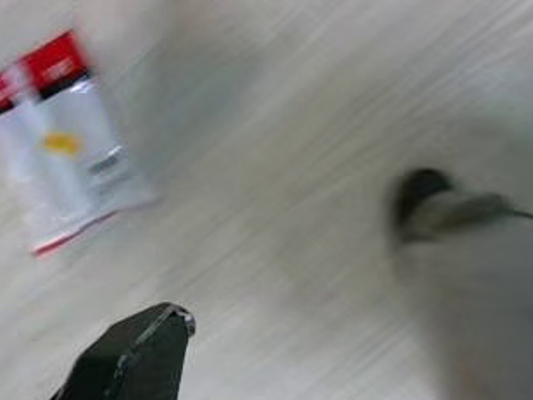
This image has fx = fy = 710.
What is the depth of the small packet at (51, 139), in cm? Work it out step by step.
Physical span ≈ 15.5 cm
Endpoints: (13, 63), (93, 221)
Span in the image = sqrt((93 - 13)^2 + (221 - 63)^2) = 177 px
Depth = focal length * physical span / span in the image = 710 * 15.5 / 177 = 62.2 cm
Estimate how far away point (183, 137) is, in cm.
62.5
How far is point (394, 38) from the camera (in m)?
0.609
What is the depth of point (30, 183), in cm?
63.5
